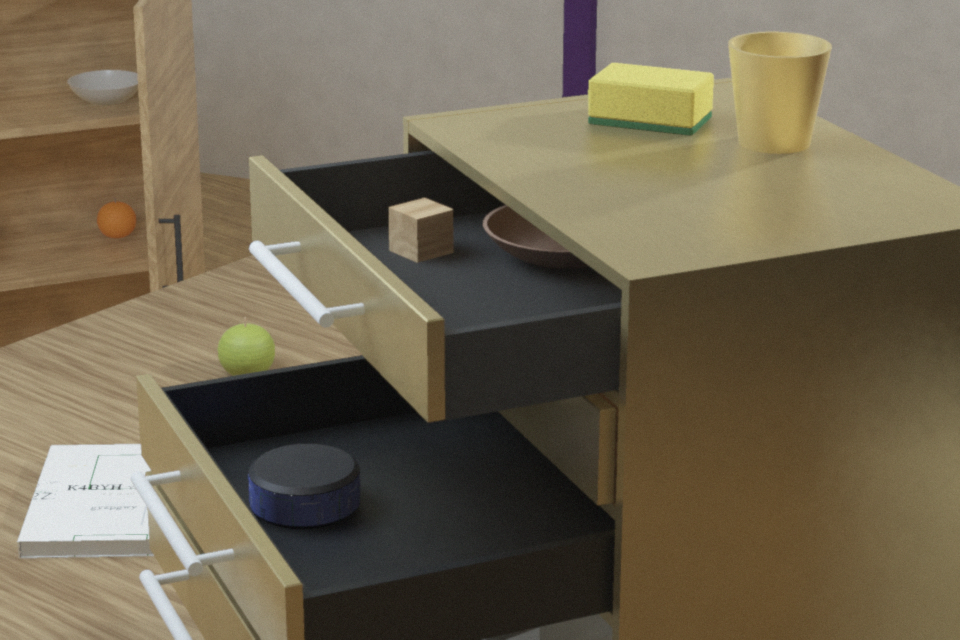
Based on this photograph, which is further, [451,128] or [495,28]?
[495,28]

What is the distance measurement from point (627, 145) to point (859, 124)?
2.986m

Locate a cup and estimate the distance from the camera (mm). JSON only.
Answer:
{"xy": [777, 88], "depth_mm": 1627}

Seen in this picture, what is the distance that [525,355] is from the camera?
4.616ft

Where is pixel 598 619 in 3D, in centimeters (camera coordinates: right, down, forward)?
(9.2, 23.2, 166.2)

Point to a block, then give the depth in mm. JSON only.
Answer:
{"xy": [421, 230], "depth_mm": 1658}

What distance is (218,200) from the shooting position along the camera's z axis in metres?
5.041

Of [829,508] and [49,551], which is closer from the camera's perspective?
[829,508]

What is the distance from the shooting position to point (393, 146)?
501.1 cm

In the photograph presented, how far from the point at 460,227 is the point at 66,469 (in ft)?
1.857

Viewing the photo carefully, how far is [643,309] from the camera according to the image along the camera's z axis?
1.411 meters

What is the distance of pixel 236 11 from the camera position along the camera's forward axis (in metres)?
5.045

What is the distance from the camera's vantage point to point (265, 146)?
5144 mm

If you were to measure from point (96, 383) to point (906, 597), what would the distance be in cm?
104.7

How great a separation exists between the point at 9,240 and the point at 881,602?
264.0 cm

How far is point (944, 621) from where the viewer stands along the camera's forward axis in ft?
5.307

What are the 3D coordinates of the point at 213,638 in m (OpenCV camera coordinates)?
(-0.200, 0.239, 1.608)

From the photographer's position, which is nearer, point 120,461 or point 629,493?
point 629,493

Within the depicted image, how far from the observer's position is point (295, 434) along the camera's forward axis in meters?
1.774
